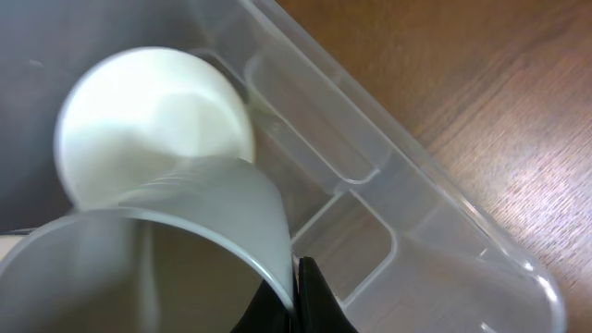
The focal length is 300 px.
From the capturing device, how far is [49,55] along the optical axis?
168 mm

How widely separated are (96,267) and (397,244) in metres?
0.21

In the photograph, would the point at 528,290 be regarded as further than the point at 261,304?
Yes

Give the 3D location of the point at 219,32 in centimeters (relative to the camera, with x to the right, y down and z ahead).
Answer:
(-6.7, -11.7, 25.9)

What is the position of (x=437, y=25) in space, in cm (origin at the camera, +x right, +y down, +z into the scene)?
(12.2, -12.4, 26.0)

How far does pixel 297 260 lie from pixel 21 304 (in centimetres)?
18.6

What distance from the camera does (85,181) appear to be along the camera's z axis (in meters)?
0.19

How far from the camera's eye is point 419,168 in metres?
0.26

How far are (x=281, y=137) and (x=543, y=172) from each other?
22.7 centimetres

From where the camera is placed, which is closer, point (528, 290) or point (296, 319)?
point (296, 319)

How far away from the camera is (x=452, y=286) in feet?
0.82

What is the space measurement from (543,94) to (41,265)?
1.148 ft

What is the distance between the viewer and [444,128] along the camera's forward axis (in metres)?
0.26

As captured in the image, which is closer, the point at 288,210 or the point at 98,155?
the point at 98,155

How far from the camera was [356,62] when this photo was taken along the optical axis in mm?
259

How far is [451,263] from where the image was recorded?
0.25m

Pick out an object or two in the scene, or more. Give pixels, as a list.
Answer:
- pale cup [185,250]

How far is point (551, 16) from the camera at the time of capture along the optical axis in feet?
0.86
